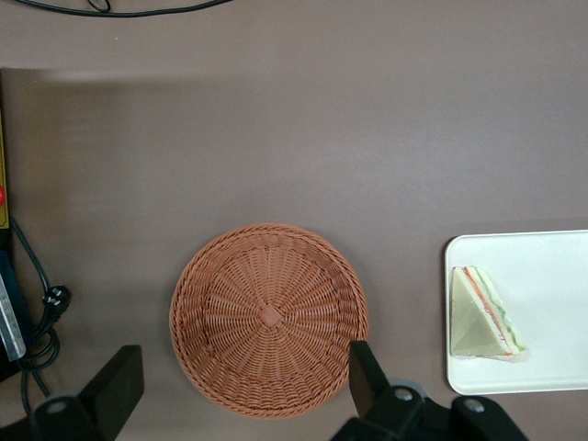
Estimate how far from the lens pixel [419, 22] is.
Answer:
Roughly 57.2 centimeters.
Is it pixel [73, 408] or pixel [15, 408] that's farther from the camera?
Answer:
Pixel [15, 408].
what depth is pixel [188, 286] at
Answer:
Roughly 53.0 centimeters.
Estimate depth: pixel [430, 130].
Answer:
Roughly 57.7 centimeters.
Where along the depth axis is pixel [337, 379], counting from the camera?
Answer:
Roughly 53.4 centimeters.
